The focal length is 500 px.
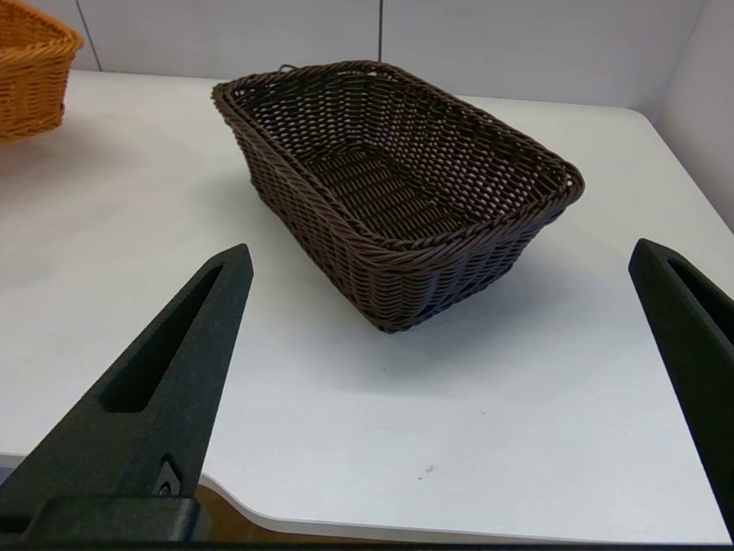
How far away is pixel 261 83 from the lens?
459 millimetres

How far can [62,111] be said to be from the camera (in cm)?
52.5

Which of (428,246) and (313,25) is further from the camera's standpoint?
(313,25)

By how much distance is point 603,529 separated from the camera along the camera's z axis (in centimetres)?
24.4

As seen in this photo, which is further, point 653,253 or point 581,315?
point 581,315

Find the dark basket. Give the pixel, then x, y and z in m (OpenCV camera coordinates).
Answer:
[394,176], at (0.028, -0.100, 0.499)

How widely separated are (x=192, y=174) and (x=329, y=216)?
0.268 meters

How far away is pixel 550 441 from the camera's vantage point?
285mm

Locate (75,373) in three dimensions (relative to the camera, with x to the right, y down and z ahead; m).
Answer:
(-0.185, 0.063, 0.323)

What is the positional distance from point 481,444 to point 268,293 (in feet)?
0.629

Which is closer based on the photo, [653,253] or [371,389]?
[653,253]

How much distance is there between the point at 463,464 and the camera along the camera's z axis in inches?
10.79

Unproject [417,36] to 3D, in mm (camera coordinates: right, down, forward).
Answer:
(67, -316, 649)

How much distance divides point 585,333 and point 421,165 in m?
0.225

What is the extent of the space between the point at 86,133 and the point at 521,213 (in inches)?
20.48

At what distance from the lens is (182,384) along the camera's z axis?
0.086 meters

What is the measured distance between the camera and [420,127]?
0.474 meters

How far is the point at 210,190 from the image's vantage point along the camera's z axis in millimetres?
495
